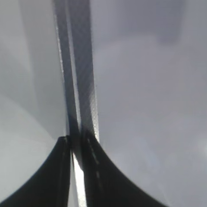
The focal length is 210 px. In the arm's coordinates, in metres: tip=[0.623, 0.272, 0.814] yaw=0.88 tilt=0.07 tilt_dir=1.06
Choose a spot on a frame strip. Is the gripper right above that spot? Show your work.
Frame strip: at (80, 86)
Where the gripper would land: (77, 151)
Error right in the picture ≈ 0.002 m
Error up in the picture ≈ 0.040 m
Picture right, in the arm's axes = (cos(yaw), sin(yaw)) = (cos(0.88), sin(0.88)) = (0.637, 0.771)
Picture up, in the arm's axes = (-sin(yaw), cos(yaw)) = (-0.771, 0.637)
Move = error right · picture right + error up · picture up = 0.002 · (0.637, 0.771) + 0.040 · (-0.771, 0.637) = (-0.030, 0.027) m
Goal = tip + move = (0.623, 0.272) + (-0.030, 0.027) = (0.593, 0.299) m
Length of the move = √((-0.030)² + 0.027²) = 0.040 m
Lined up (within 0.02 m)? 0.040 ≥ 0.02, so no
